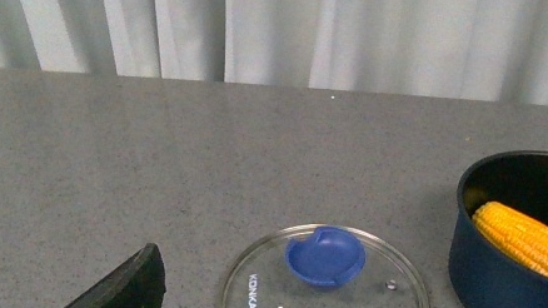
Operator: Horizontally speaking, is the corn @ (534, 246) right of the tool tip? Answer yes or no.
Robot: Yes
Operator: How far forward, along the gripper's axis, is the corn @ (534, 246) from the tips of the jaws?
Robot: Approx. 21.8 cm.
